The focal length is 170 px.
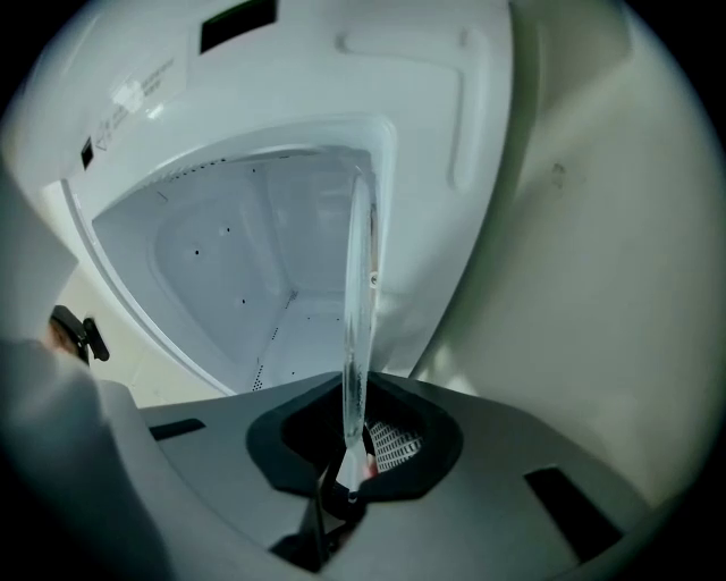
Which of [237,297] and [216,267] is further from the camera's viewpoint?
[237,297]

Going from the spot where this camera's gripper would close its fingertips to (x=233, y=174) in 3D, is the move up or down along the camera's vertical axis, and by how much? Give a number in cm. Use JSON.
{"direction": "up", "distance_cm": 21.4}

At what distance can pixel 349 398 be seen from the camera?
3.52 inches

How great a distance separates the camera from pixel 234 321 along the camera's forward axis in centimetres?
22.5

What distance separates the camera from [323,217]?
0.292 metres

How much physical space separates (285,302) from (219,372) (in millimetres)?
210

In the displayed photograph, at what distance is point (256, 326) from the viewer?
27.9 centimetres

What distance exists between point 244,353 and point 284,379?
7.7 centimetres

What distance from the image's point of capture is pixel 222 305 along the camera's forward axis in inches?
8.06

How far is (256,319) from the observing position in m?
0.280

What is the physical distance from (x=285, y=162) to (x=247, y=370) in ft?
1.110

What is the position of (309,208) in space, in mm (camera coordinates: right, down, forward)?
(-96, -144, 280)

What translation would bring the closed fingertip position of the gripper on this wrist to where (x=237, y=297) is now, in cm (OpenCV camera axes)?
(-19.1, -4.0, 12.9)

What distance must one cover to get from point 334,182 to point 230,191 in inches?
6.19

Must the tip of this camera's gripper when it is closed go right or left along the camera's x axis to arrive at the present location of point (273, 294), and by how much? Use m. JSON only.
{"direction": "left", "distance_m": 0.180}

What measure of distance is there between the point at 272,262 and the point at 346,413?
1.033 ft

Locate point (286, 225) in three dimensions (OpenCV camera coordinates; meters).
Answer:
(-0.146, -0.122, 0.299)

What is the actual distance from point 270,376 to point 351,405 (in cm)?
22.5

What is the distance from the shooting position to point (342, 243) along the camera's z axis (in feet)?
1.072

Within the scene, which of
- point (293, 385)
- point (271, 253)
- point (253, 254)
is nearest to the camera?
point (293, 385)

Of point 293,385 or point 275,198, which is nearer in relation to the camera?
point 293,385

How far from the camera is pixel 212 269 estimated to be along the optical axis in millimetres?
185

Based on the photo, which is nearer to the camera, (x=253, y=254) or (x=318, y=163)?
(x=318, y=163)

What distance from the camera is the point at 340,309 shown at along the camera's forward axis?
15.12 inches

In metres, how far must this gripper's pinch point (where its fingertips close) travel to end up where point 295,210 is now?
0.288

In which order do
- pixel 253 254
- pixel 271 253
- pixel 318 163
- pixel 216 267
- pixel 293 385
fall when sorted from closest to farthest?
1. pixel 293 385
2. pixel 216 267
3. pixel 318 163
4. pixel 253 254
5. pixel 271 253

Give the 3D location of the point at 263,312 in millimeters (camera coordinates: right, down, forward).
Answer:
(-192, 45, 301)
